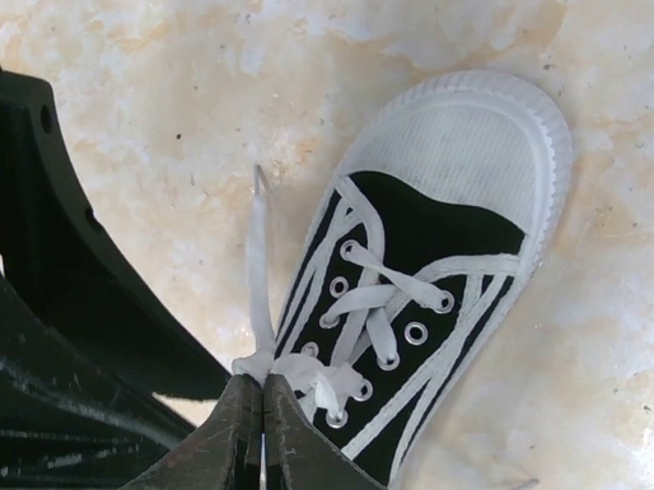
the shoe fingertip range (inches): 4
